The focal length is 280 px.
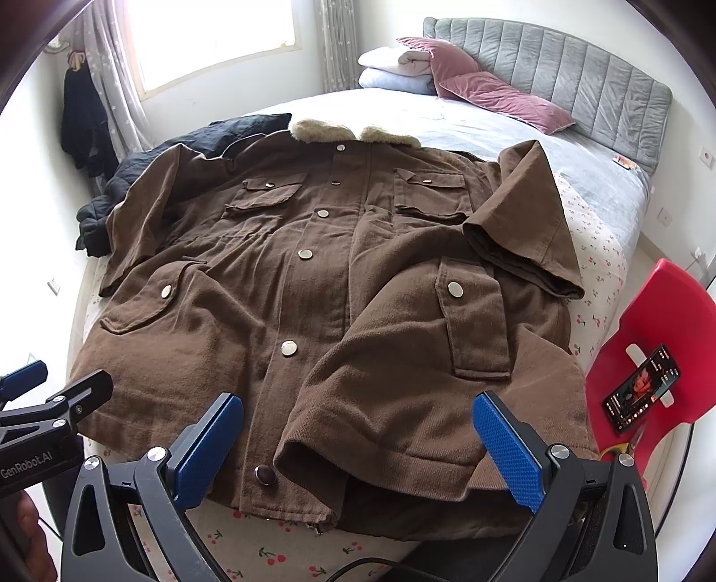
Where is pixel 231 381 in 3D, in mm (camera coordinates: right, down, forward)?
(-94, 51, 186)

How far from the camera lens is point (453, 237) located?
276mm

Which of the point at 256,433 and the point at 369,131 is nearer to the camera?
the point at 256,433

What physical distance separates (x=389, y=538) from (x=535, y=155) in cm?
48.7

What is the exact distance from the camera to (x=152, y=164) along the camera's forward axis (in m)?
0.311

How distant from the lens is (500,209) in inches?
10.25

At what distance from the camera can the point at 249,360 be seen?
0.223m

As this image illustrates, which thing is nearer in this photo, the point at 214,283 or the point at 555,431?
the point at 555,431

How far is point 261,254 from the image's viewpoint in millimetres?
299

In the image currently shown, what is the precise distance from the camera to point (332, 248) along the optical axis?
0.981 ft

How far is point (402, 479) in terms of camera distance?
132 mm

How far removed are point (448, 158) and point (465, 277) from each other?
0.343 meters

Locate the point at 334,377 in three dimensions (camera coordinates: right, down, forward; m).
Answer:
(-0.013, 0.037, 0.154)

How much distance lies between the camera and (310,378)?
6.27 inches

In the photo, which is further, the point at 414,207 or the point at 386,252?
the point at 414,207

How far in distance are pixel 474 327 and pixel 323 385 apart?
12.5cm

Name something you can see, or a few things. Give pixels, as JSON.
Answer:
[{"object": "bed", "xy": [595, 179]}]

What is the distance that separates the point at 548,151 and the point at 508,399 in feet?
2.956
